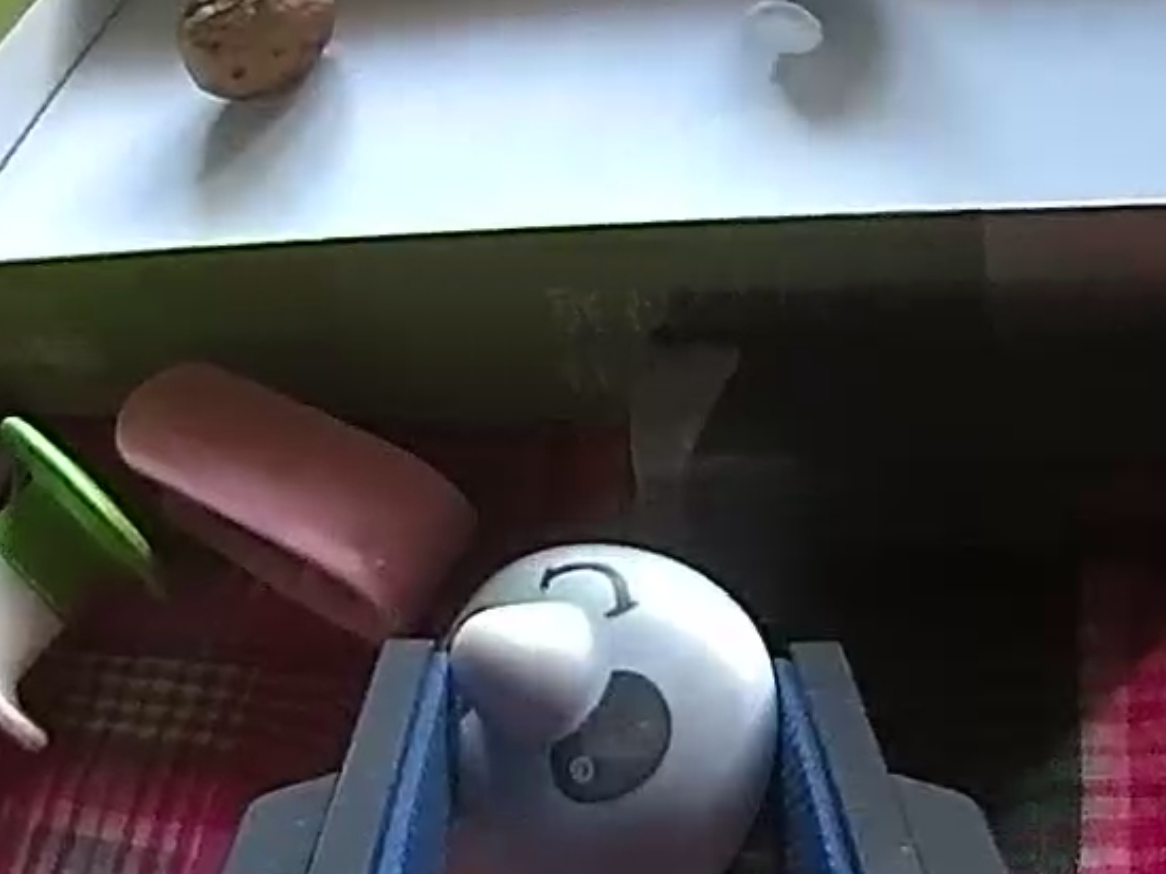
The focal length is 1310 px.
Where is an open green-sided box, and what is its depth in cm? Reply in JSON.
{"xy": [523, 293], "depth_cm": 14.8}
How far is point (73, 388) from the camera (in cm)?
19.2
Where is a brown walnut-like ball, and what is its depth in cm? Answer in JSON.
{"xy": [252, 28], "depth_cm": 23.0}
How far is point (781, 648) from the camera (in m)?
0.14
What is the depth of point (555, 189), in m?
0.20
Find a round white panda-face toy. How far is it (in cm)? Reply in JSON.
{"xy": [608, 769], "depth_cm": 11.2}
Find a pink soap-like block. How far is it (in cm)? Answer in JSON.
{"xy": [301, 515], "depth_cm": 14.7}
